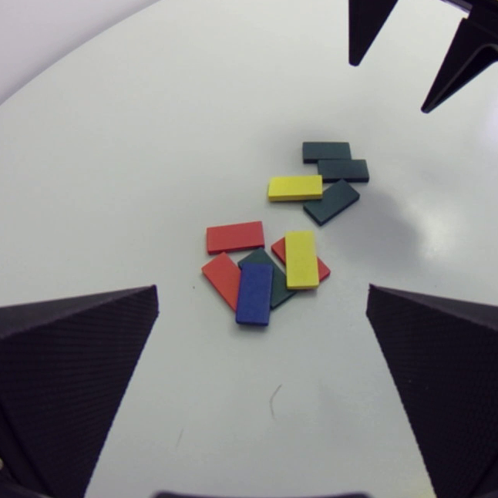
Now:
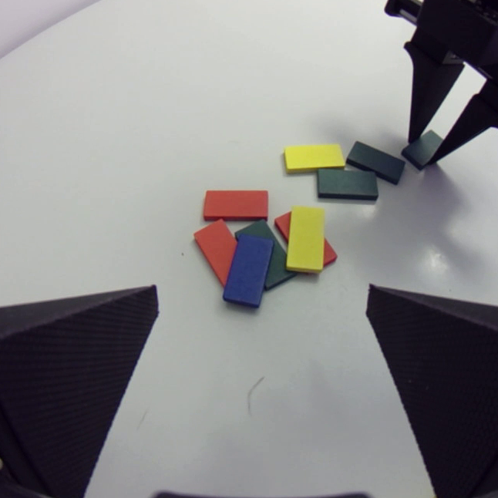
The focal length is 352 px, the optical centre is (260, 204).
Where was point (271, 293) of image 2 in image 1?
[277, 311]
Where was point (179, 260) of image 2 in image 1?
[191, 292]
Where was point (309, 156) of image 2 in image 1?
[294, 185]
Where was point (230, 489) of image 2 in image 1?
[267, 488]
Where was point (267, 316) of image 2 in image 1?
[275, 332]
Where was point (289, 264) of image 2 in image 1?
[289, 283]
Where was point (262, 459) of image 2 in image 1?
[291, 457]
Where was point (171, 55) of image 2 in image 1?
[152, 99]
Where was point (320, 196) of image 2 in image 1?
[308, 217]
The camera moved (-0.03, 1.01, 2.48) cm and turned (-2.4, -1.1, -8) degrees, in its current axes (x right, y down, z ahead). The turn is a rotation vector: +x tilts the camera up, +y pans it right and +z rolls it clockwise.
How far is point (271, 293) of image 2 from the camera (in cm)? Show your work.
Match in image 1: (277, 311)
Lens distortion: small
Without the rotation = (277, 311) rotated by (2.4, 1.1, 8) degrees = (270, 297)
Disparity in y = 297 − 293 = 4 px, too small to triangulate
Depth ≈ 20.1 cm
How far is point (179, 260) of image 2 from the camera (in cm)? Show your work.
Match in image 1: (191, 292)
Lens distortion: small
Without the rotation = (191, 292) rotated by (2.4, 1.1, 8) degrees = (188, 266)
Disparity in x = 188 − 179 = 9 px, too small to triangulate
Depth ≈ 21.3 cm
